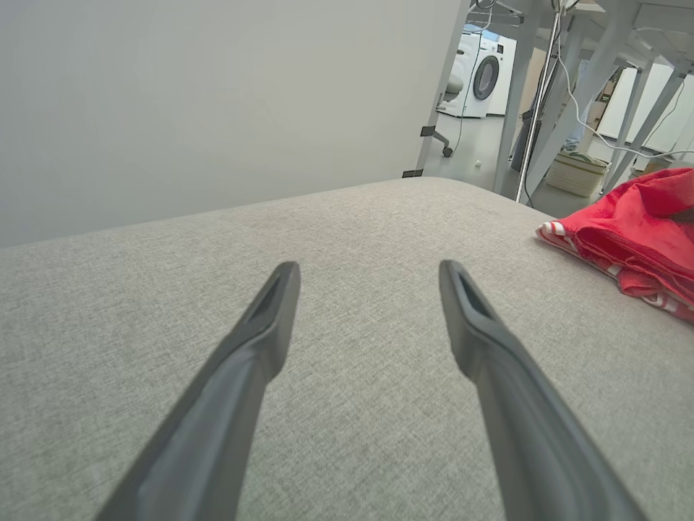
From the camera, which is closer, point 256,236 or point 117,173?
point 256,236

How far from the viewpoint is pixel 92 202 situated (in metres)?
0.424

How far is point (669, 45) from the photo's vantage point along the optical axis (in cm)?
92.2

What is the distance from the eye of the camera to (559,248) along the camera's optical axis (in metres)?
0.346

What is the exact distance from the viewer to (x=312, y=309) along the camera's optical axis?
0.648 feet

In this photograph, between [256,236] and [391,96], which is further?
[391,96]

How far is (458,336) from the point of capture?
0.086 meters

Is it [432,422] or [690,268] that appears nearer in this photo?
[432,422]

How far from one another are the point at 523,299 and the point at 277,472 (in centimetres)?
20.1

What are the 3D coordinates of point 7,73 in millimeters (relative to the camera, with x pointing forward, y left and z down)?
(317, 323, -177)

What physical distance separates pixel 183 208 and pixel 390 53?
15.97 inches

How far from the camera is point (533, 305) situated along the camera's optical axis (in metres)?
0.244

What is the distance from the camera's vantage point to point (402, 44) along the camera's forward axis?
0.563 meters

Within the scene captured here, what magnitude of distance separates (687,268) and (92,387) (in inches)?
15.79

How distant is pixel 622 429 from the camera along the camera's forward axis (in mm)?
166

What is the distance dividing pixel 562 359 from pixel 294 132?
1.534 feet

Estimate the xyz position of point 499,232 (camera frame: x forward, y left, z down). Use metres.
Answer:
(0.353, -0.155, -0.029)

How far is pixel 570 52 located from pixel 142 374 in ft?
4.603

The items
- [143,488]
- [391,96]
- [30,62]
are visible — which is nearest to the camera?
[143,488]

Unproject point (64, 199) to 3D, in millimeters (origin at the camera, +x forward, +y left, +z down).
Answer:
(403, 327, -71)

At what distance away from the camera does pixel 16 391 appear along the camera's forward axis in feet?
0.427

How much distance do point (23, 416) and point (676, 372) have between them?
33.8 centimetres

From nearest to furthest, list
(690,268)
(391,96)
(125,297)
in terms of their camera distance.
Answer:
(125,297) → (690,268) → (391,96)
